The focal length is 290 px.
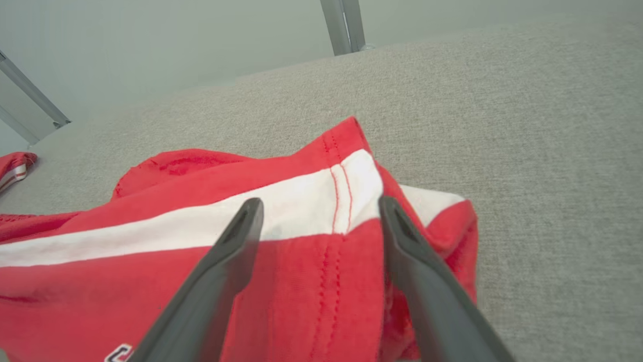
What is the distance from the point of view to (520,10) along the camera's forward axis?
475 millimetres

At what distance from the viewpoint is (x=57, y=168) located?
317 millimetres

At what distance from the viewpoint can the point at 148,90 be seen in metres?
0.730

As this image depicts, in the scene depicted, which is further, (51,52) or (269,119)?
(51,52)

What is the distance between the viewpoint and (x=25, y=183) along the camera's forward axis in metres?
0.319

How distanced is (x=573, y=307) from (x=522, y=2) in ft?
1.790

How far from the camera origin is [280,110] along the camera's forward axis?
0.818 feet

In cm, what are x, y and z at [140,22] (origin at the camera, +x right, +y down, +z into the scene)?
(-39.5, -34.8, 60.2)

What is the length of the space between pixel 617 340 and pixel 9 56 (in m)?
1.219

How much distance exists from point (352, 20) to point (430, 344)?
0.583 m

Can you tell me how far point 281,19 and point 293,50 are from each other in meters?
0.062

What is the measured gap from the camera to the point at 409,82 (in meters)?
0.229

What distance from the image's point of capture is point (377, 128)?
19.8 cm

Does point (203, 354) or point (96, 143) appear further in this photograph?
point (96, 143)

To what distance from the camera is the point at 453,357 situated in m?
0.059

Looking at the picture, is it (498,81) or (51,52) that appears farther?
(51,52)

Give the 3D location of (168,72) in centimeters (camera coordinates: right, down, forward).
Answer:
(-37.5, -26.5, 68.3)
